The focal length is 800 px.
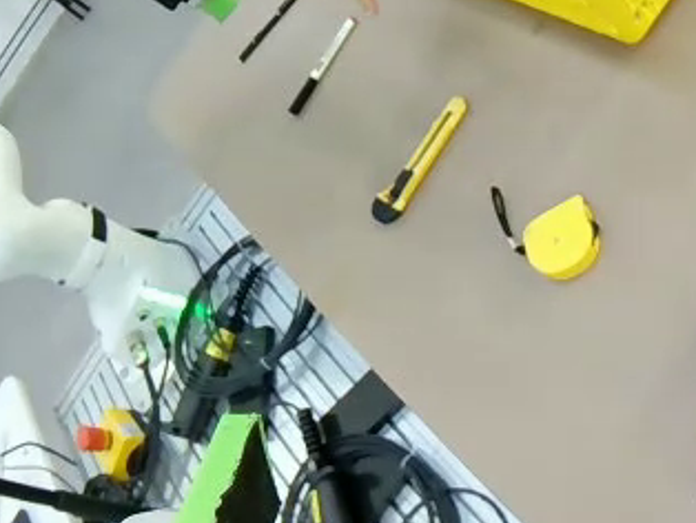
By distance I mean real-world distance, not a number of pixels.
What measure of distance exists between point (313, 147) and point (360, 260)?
0.176 meters

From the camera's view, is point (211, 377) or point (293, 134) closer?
point (293, 134)

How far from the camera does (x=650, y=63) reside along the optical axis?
0.650 m

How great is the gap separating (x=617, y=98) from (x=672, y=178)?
4.00 inches

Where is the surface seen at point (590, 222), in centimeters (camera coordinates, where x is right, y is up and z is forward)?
(19.0, 2.9, 61.5)

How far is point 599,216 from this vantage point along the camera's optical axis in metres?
0.634

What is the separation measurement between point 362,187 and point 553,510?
1.290 ft

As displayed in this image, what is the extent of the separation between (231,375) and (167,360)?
0.418 ft

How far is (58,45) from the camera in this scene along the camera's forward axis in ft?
13.247

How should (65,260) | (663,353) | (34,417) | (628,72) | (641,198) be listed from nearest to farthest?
1. (663,353)
2. (641,198)
3. (628,72)
4. (65,260)
5. (34,417)

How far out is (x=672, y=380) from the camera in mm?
546

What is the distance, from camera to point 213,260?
1.174 metres

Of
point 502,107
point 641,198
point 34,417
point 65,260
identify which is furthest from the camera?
point 34,417

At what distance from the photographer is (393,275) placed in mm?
758

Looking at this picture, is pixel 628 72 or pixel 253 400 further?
pixel 253 400

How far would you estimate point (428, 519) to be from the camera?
0.803 m

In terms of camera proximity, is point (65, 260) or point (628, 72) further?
point (65, 260)

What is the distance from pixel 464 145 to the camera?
2.495 ft

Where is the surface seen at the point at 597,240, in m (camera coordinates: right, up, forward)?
(0.195, 0.015, 0.613)

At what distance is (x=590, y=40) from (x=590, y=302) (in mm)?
256

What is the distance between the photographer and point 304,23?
40.02 inches

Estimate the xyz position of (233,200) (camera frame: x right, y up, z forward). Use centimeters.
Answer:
(-13.9, 7.2, 97.0)

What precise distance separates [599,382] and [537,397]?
0.054 metres
